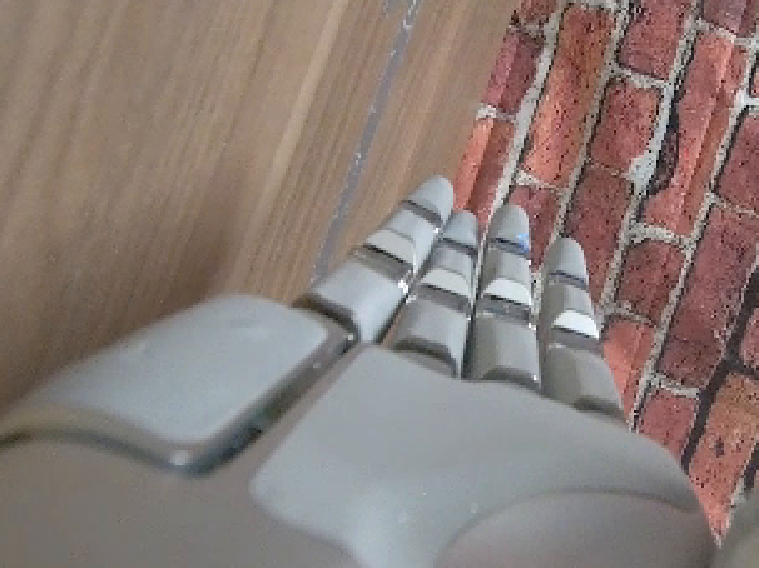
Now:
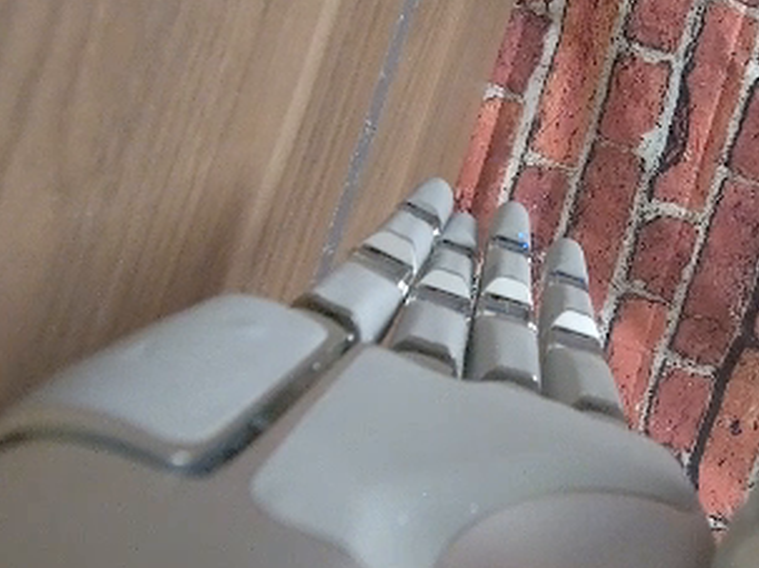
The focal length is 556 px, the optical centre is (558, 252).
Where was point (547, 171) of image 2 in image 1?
[537, 191]
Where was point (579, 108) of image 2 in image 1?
[570, 131]
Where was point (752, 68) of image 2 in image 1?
[741, 97]
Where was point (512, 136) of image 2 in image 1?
[503, 156]
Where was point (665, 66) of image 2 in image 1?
[655, 91]
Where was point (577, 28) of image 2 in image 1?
[570, 52]
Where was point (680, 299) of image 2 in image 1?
[666, 321]
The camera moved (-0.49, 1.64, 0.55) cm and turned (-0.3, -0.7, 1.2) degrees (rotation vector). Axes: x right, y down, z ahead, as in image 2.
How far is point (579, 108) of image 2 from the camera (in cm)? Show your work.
In image 1: (570, 131)
Lens distortion: small, but non-square pixels can throw off triangulation
Depth by eye ≈ 58.5 cm
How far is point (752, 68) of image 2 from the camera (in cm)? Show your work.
In image 1: (741, 97)
Lens distortion: small, but non-square pixels can throw off triangulation
Depth by eye ≈ 54.4 cm
